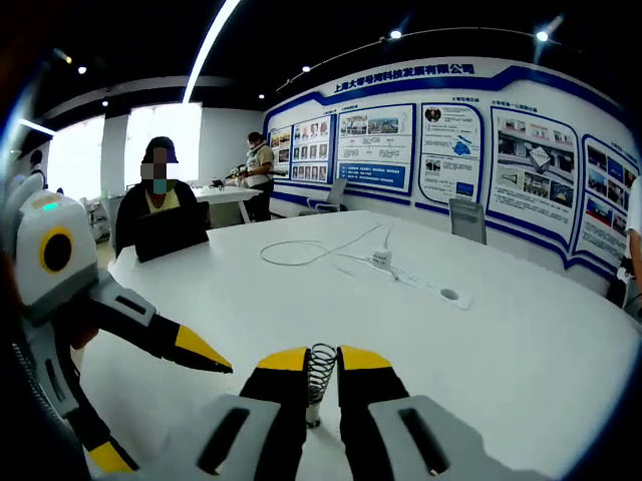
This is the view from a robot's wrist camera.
The image puts pixel x=355, y=95 at a depth of 228cm.
The estimated depth of pixel x=383, y=122 from the camera is 212cm.
The distance from the camera to pixel x=276, y=184 is 422cm.
The distance from the camera to pixel x=203, y=278 is 36cm.
From where the picture was taken, pixel x=332, y=100 is about 259cm away.
The camera sees pixel x=433, y=186 at a depth of 190cm.
The z-distance from the camera to pixel x=197, y=182 is 368cm.
